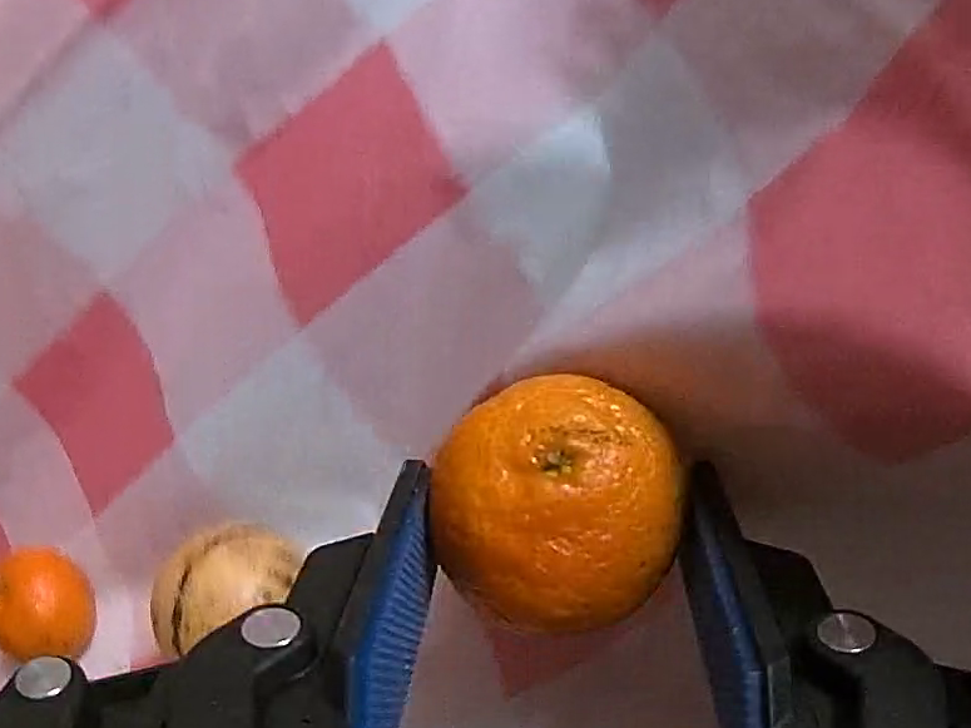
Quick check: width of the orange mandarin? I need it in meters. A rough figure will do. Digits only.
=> 0.04
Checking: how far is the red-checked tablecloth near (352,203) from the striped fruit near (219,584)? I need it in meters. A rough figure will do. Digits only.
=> 0.10
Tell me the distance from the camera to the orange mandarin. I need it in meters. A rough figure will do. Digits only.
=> 0.10
